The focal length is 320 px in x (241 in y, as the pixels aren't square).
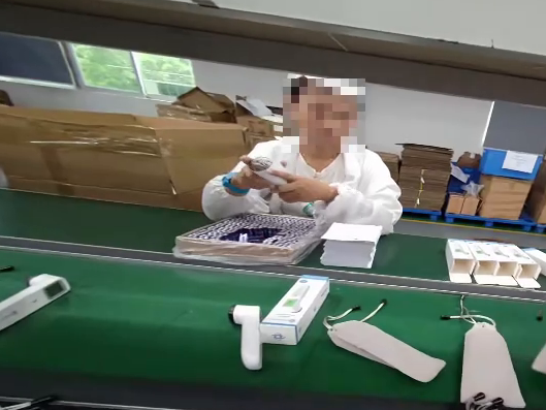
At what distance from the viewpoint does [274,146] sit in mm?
1042

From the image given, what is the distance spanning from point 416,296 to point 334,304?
0.154 m

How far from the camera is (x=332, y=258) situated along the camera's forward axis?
719mm

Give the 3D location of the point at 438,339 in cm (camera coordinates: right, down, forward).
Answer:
(22.5, 27.0, 41.9)

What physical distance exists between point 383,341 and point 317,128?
769mm

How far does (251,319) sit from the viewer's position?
50.9 cm

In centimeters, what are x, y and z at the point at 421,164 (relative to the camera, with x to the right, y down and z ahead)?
(137.8, -59.7, 315.6)

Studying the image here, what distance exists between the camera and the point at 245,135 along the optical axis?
1.545m

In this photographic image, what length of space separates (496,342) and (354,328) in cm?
21.5

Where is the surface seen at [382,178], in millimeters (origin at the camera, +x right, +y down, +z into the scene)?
(306, -118, 993)

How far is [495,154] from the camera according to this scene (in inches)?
107.38

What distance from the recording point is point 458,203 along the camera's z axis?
3027mm

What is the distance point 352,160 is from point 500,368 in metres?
0.823

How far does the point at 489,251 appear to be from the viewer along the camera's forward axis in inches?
25.63

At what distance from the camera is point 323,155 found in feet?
3.318

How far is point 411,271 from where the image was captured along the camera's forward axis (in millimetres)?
858
